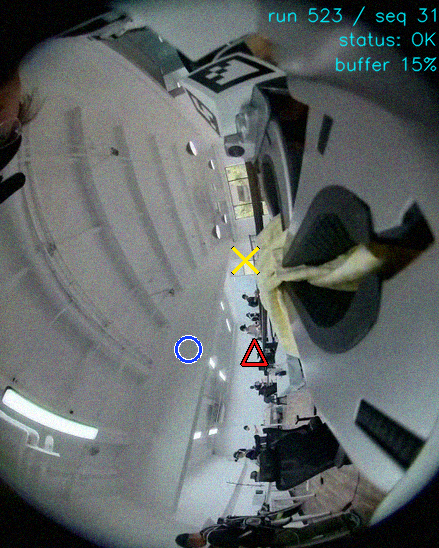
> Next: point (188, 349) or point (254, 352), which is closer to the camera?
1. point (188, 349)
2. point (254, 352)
1. point (188, 349)
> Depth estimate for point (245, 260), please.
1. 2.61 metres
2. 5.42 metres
2. 5.42 metres
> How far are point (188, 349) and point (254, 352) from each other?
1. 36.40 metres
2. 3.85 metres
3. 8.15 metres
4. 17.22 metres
2. 3.85 metres
